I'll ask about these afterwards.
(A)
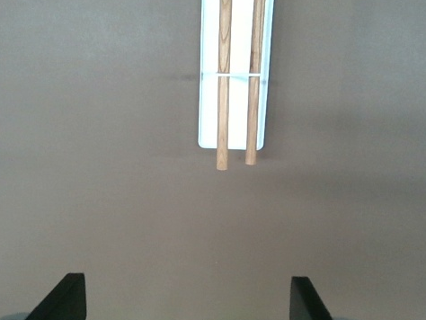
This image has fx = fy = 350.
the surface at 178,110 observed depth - 565 millimeters
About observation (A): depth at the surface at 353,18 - 521 millimeters
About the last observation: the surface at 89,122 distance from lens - 575 millimeters
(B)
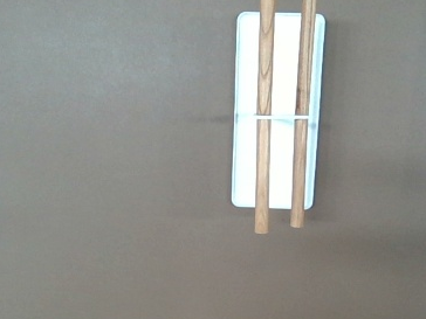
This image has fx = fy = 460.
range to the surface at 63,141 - 617 millimeters
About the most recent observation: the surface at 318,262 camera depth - 596 millimeters
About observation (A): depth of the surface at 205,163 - 586 millimeters
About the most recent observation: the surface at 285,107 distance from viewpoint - 573 millimeters
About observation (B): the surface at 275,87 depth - 572 millimeters
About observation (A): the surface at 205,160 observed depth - 585 millimeters
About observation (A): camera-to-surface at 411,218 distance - 597 millimeters
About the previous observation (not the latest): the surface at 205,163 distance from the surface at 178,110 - 98 millimeters
